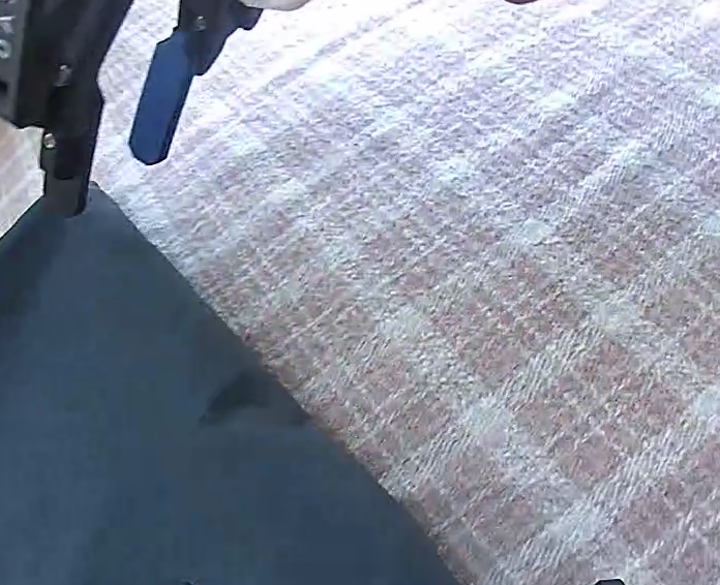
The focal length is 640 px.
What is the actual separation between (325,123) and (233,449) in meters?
0.139

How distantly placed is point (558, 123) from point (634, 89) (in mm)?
36

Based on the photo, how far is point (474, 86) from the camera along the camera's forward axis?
24.1 centimetres

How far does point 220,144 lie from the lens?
27.1 centimetres

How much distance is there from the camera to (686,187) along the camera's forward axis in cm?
19.0

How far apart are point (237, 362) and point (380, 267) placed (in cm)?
5.5

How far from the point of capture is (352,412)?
0.604ft

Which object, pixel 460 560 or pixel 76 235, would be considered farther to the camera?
pixel 76 235

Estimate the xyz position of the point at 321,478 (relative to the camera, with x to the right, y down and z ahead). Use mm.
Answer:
(-11, 49, 166)

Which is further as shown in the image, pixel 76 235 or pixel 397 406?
pixel 76 235

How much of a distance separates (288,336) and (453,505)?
79mm

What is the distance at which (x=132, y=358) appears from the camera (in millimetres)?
205

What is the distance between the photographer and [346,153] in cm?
24.2

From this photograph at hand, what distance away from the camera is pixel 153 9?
37.5cm

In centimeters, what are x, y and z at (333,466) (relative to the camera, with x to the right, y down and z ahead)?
(-0.7, 4.7, 16.6)

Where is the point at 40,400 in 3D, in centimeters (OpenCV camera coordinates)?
(-11.9, 3.5, 21.3)

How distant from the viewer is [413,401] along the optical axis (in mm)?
180

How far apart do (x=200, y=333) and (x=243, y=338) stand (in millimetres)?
17

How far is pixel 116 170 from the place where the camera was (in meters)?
0.292

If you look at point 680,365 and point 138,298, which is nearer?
point 680,365

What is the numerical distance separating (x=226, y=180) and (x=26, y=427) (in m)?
0.125
